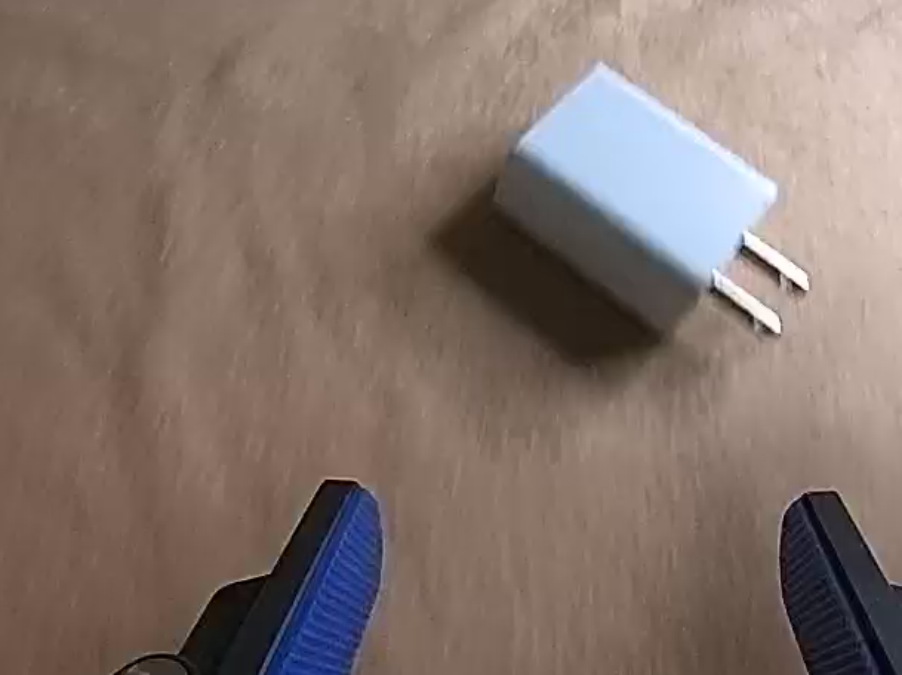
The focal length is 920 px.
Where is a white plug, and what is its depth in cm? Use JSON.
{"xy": [646, 206], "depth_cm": 17.1}
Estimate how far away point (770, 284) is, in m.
0.197
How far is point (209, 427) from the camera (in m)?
0.155
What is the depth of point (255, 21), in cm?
19.9
